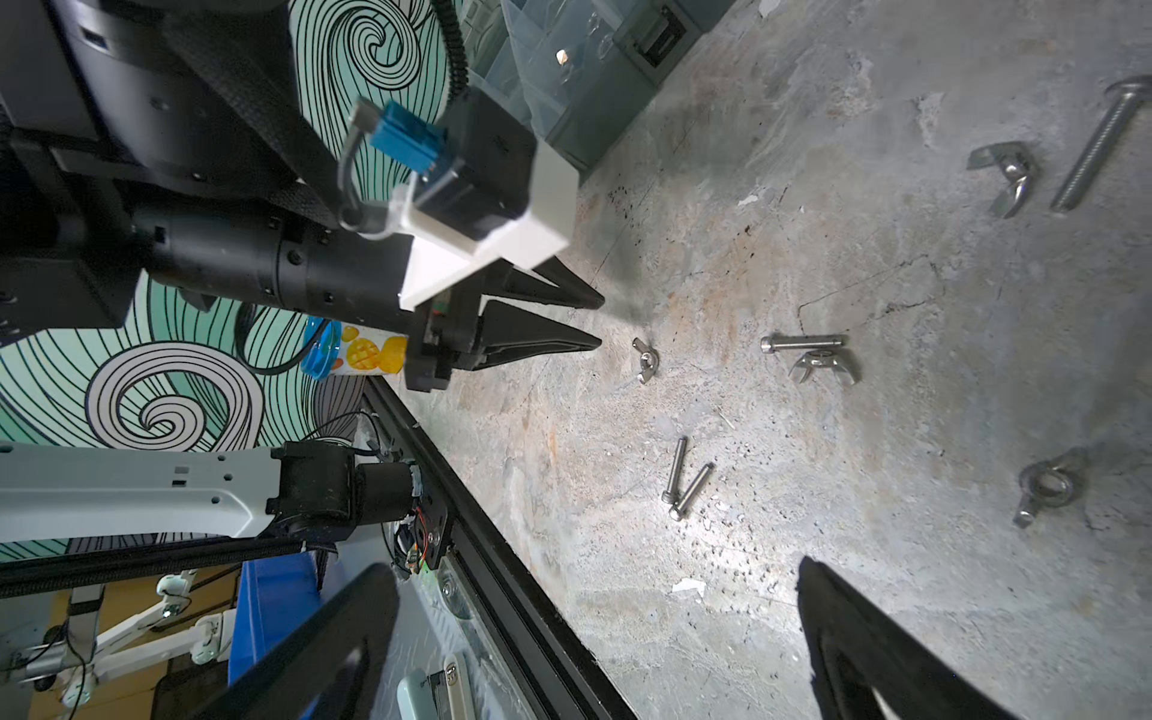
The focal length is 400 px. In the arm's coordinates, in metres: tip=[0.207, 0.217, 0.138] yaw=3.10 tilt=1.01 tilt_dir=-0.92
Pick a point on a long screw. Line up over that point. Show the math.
Long screw: pixel (681, 443)
Where the gripper would land: (796, 530)
Offset right in the image: about -0.057 m
Offset up in the image: about 0.039 m
Image right, in the arm's axes = (cos(yaw), sin(yaw)) = (cos(3.10), sin(3.10)) = (-0.999, 0.042)
Image up, in the arm's axes = (-sin(yaw), cos(yaw)) = (-0.042, -0.999)
Move = offset right * image right + offset up * image up = -0.057 * (-0.999, 0.042) + 0.039 * (-0.042, -0.999) = (0.055, -0.041) m
Goal = tip + move = (0.207, 0.217) + (0.055, -0.041) = (0.262, 0.176) m
Distance to move = sqrt(0.055^2 + (-0.041)^2) = 0.069 m
Already lined up (within 0.02 m)? 0.069 >= 0.02, so no
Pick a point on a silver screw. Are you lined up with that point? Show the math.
Silver screw: pixel (678, 511)
Where the gripper would land: (796, 530)
Offset right in the image: about -0.060 m
Offset up in the image: about 0.003 m
Image right, in the arm's axes = (cos(yaw), sin(yaw)) = (cos(3.10), sin(3.10)) = (-0.999, 0.042)
Image up, in the arm's axes = (-sin(yaw), cos(yaw)) = (-0.042, -0.999)
Move = offset right * image right + offset up * image up = -0.060 * (-0.999, 0.042) + 0.003 * (-0.042, -0.999) = (0.060, -0.006) m
Goal = tip + move = (0.207, 0.217) + (0.060, -0.006) = (0.267, 0.211) m
Distance to move = sqrt(0.060^2 + (-0.006)^2) = 0.060 m
Lined up (within 0.02 m)? 0.060 >= 0.02, so no
